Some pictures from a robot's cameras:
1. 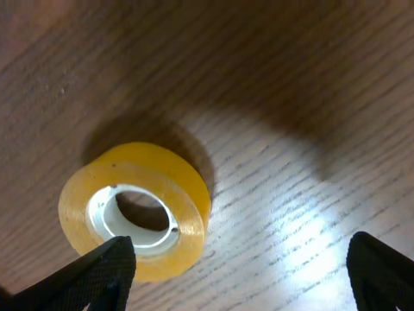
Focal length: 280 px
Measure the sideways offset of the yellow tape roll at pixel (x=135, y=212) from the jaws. 4.6 cm to the left
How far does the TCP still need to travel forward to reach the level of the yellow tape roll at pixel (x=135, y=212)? ~3.0 cm
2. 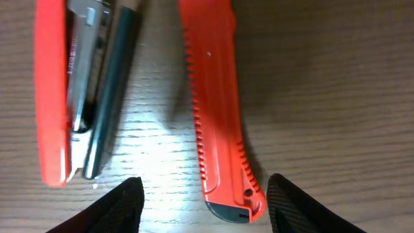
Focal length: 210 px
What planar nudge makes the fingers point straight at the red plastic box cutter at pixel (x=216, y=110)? 0.6 cm to the right, 2.8 cm up
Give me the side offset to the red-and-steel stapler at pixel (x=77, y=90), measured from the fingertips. 6.2 cm to the left
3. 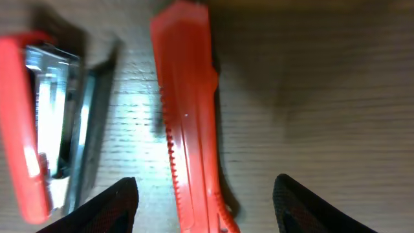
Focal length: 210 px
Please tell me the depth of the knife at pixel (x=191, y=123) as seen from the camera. ~9.6 cm
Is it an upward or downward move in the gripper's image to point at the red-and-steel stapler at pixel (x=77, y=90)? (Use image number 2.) up
